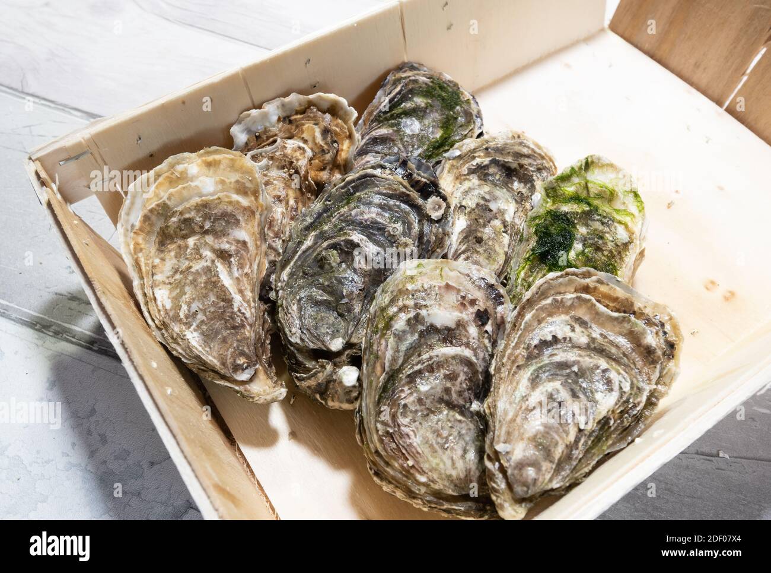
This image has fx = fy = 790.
Could you estimate how far pixel (725, 142) is from the camera (cm)? Digits only. Answer: 45.7
Need the farther of the closed oyster at (430, 385) and pixel (65, 434) from the camera. Answer: pixel (65, 434)
For pixel (496, 472) and pixel (728, 260), which is farther from the camera? Answer: pixel (728, 260)
Compute the norm of the vector from the wooden crate side panel at (157, 374) to the closed oyster at (430, 385). Report lengths in cm. Digits only. Answer: 10.5
how far is it pixel (725, 142) to pixel (496, 472)
Report lengths in cm. Digits only. Answer: 28.4
Could you estimate how far the wooden crate side panel at (157, 374) is from the camera (cm)? Digits only. Answer: 30.6
What distance is there between pixel (728, 260) and pixel (65, 434) (cm)? Digits only. Answer: 34.4
